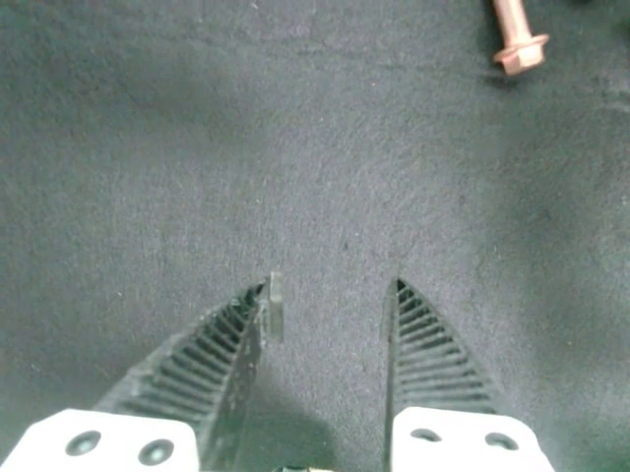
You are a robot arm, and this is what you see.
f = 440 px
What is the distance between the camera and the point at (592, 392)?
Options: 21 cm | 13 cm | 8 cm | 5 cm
21 cm
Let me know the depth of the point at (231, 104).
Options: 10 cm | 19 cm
19 cm
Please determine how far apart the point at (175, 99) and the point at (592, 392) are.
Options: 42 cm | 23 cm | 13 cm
23 cm
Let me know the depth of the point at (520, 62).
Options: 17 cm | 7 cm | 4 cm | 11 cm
17 cm
